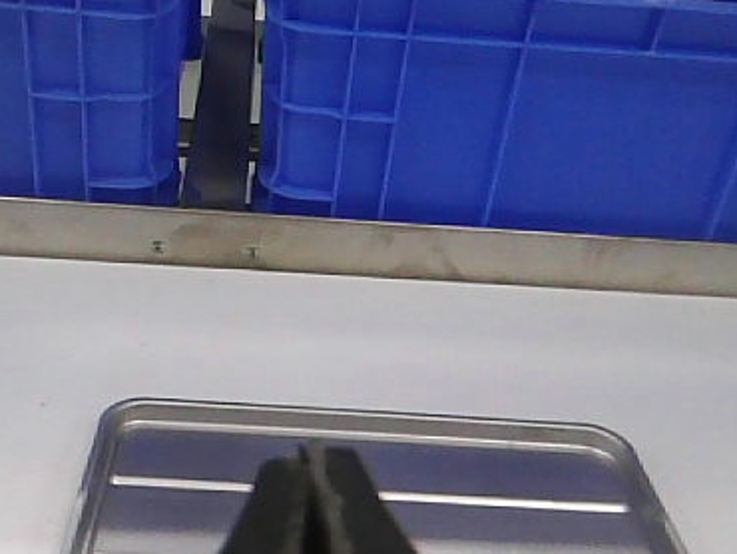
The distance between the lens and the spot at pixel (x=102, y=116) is 546 millimeters.
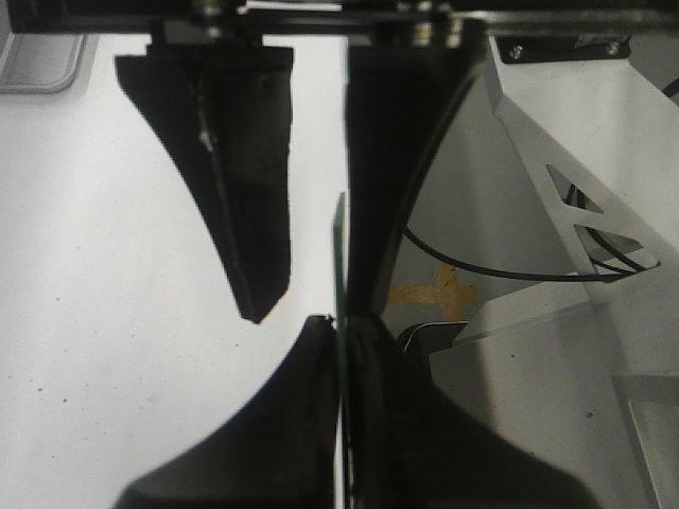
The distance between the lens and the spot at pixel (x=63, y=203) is 310 millimeters.
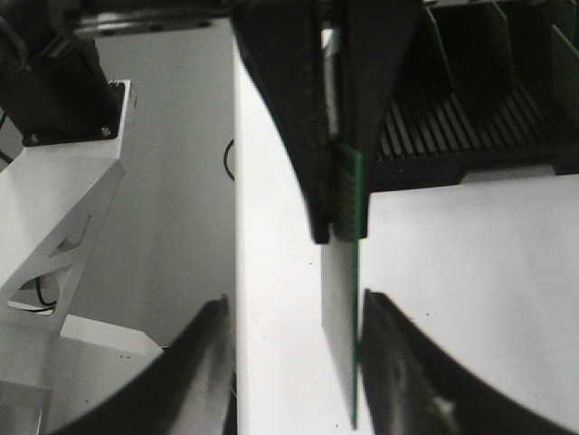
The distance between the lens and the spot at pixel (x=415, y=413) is 72 millimeters.
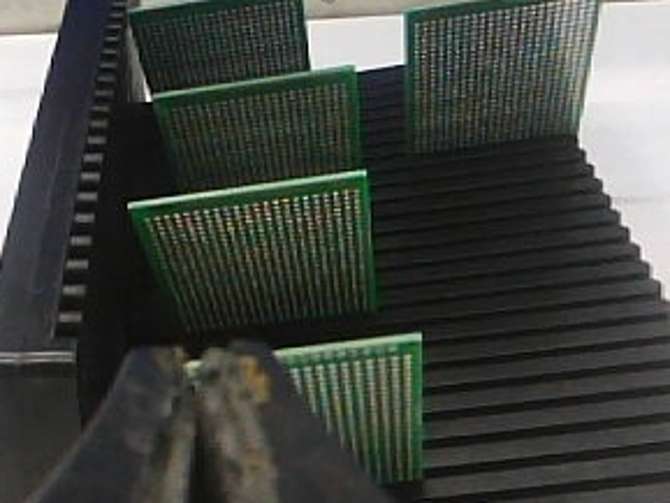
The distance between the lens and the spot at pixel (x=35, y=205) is 273 millimeters.
